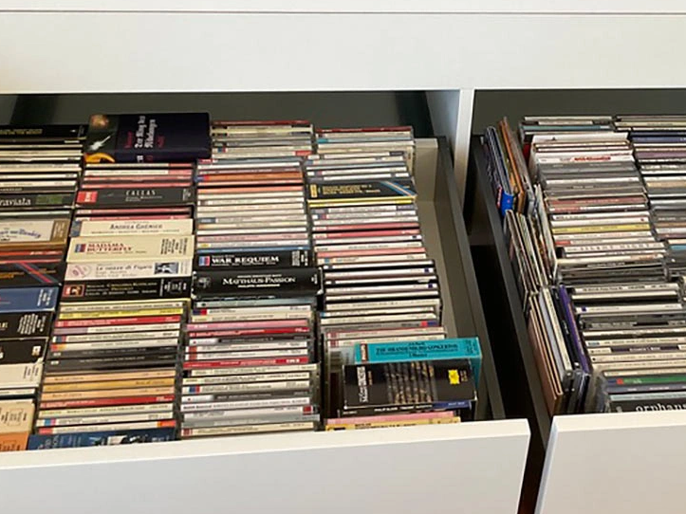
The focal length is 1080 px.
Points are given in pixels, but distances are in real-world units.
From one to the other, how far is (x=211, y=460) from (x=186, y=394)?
15cm

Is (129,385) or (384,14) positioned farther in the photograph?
(384,14)

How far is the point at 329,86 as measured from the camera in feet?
4.49

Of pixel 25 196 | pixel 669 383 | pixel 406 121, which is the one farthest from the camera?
pixel 406 121

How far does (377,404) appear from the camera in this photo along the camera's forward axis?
1.06 metres

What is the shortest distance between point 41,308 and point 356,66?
0.47 m

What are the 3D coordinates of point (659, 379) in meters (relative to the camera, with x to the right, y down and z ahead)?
(0.32, 0.13, 1.08)

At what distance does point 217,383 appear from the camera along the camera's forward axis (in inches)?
43.2

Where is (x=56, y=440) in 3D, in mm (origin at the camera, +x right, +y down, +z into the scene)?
(-257, 165, 1037)

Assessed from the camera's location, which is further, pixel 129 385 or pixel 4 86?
pixel 4 86

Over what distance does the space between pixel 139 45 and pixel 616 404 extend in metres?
0.71

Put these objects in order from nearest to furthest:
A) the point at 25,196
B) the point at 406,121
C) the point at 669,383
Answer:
the point at 669,383, the point at 25,196, the point at 406,121

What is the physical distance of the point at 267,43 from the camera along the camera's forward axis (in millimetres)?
1328

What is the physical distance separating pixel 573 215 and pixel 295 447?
493mm

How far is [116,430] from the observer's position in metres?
1.05

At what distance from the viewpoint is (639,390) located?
1.07 meters

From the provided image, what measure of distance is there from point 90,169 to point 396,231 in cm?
38

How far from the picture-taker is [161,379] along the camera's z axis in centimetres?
110

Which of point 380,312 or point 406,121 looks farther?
point 406,121

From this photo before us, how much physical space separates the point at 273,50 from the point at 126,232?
285 mm

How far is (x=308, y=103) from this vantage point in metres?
1.66

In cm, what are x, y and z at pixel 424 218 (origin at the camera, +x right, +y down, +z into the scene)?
(11, -5, 144)

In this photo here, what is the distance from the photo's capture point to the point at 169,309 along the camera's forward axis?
1.17 meters
